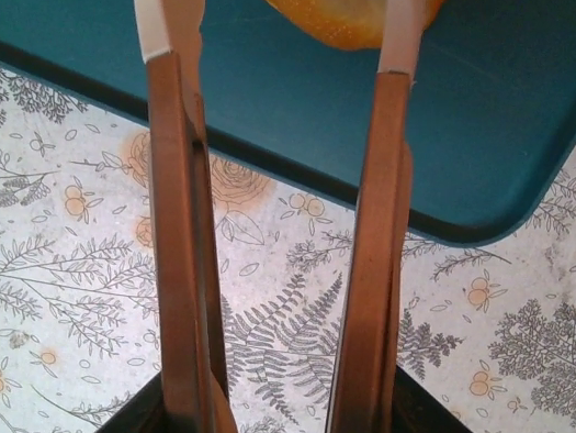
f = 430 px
Which side of the floral cloth at <38, 322> would you tap to send it toward the middle of the picture, left or right?
Left.
Is the part of the teal tray at <518, 66> lost if only the right half of the frame is kept?
No.
